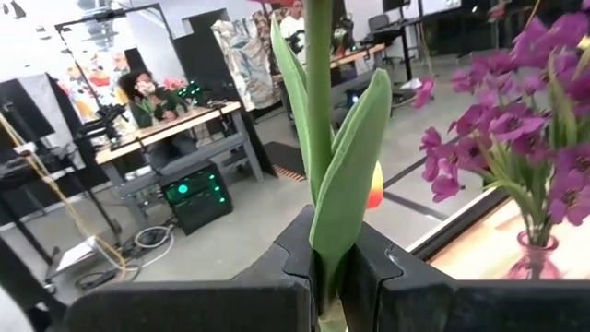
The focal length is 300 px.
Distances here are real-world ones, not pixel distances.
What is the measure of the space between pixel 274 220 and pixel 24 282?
1.603 m

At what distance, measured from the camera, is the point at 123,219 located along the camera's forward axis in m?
3.090

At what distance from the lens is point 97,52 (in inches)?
143.59

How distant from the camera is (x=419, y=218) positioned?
1.875m

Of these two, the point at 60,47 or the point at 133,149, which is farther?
the point at 60,47

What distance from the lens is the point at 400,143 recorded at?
2.941m

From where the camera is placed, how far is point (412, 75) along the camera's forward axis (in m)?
4.656

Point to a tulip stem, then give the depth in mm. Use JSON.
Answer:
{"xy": [319, 138], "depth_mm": 79}

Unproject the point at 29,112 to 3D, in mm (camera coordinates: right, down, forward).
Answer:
(-1944, -410, 2135)

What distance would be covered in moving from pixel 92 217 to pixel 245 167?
180.9cm

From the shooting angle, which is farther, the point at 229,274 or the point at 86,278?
the point at 86,278

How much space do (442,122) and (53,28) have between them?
4.479 meters

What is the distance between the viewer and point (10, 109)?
6.599ft

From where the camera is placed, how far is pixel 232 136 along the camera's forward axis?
9.248ft

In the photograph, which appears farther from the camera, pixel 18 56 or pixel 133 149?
pixel 18 56

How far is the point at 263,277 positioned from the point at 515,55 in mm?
277

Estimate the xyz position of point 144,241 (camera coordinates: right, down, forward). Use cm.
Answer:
(-133.4, 62.8, 257.5)

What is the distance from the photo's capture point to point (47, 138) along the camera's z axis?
7.324ft
